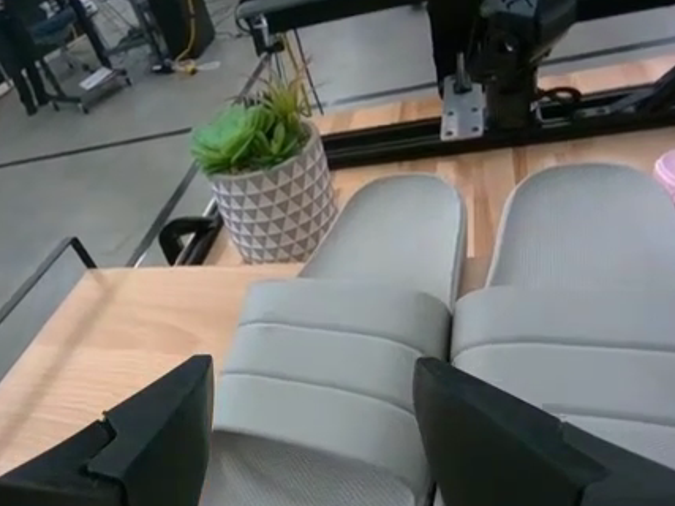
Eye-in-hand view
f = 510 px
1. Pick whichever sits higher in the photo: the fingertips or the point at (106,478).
the fingertips
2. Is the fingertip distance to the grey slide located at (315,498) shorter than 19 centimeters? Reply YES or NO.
YES
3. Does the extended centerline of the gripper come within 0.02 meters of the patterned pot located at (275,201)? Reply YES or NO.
NO
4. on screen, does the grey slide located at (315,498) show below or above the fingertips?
below
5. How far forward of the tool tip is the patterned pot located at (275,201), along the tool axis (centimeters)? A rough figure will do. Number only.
42
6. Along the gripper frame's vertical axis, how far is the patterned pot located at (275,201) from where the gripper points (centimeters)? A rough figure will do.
down by 4
